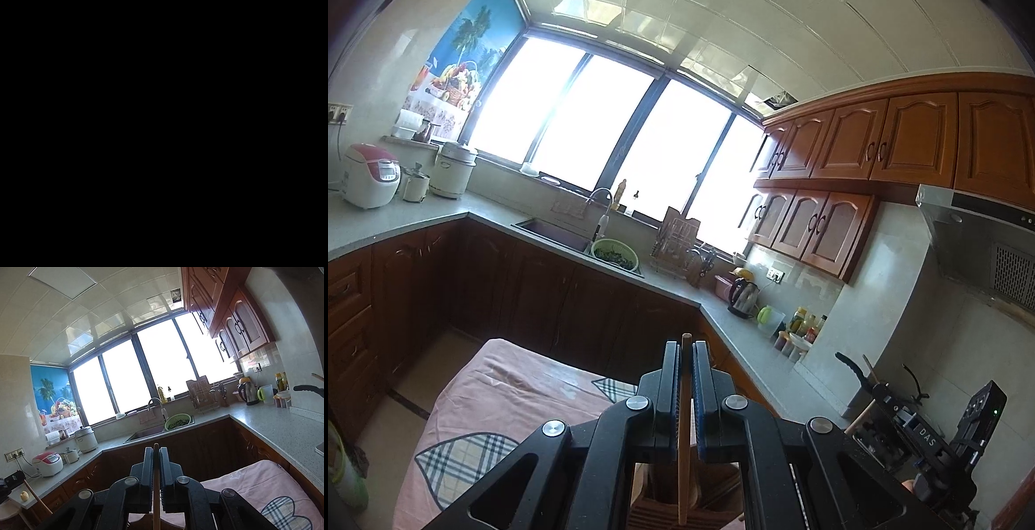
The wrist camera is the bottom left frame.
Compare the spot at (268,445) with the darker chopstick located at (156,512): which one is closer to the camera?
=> The darker chopstick located at (156,512) is closer to the camera.
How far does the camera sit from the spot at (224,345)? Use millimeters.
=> 1543 mm, roughly.
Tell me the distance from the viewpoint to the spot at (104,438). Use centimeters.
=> 219.4 cm from the camera.
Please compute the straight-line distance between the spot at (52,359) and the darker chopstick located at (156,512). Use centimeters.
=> Roughly 256.0 cm.
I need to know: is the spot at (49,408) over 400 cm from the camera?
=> No.
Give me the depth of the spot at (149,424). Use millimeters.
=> I'd say 2001 mm.
